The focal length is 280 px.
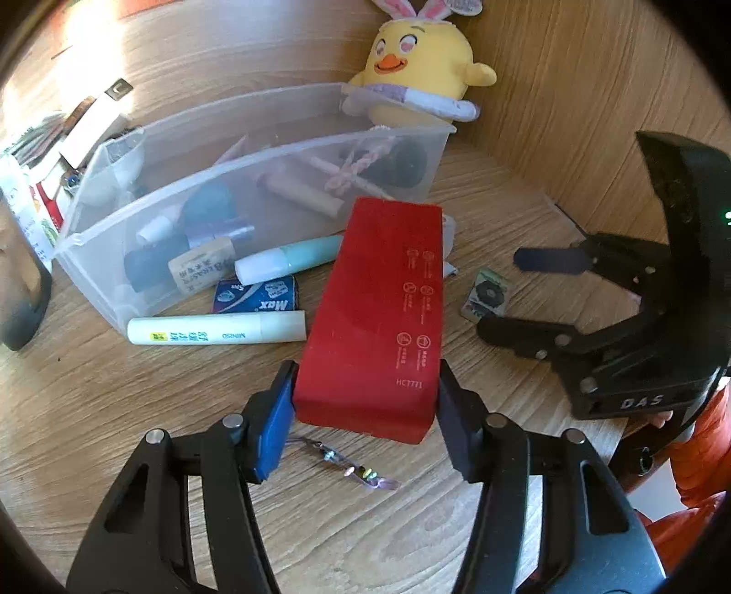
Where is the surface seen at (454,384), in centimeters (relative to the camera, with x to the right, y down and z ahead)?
(3.3, 3.3, 9.7)

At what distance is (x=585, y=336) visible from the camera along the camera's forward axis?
9.7cm

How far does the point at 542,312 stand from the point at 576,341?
8.3cm

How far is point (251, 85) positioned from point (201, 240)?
0.929 ft

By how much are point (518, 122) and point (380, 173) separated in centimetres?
25.8

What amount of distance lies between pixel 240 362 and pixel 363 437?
0.072 meters

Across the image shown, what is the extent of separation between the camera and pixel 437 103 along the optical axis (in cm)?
23.8

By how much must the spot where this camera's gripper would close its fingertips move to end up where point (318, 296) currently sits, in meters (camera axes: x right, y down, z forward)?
(-0.027, -0.034, 0.031)

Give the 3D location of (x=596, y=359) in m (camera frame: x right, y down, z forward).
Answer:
(0.098, 0.027, 0.087)

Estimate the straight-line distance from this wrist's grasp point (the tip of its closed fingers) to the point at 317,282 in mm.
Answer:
64

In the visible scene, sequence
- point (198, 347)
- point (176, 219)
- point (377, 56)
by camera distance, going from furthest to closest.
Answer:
point (377, 56), point (198, 347), point (176, 219)

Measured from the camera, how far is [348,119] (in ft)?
0.859

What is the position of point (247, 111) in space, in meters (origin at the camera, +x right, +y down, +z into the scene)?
(-0.112, -0.174, 0.207)

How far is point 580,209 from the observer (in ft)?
0.853

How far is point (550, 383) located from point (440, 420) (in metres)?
0.096

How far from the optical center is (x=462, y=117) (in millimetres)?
252

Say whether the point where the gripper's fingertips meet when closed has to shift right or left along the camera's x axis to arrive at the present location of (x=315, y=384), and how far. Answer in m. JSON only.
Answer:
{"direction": "left", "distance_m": 0.019}

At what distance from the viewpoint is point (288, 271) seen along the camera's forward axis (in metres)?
0.153

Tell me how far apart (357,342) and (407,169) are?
5.32 inches

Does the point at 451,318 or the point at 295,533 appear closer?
the point at 295,533

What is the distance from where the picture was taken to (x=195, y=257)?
13.0cm

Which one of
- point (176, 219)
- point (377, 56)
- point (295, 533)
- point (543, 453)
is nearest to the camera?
point (543, 453)

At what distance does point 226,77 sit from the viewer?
0.234 metres

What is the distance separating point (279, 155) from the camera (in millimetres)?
118

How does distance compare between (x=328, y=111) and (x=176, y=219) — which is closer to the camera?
(x=176, y=219)

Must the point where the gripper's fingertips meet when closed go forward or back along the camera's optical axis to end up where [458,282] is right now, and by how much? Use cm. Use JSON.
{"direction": "forward", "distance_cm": 5.0}

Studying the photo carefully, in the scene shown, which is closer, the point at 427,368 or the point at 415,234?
the point at 427,368
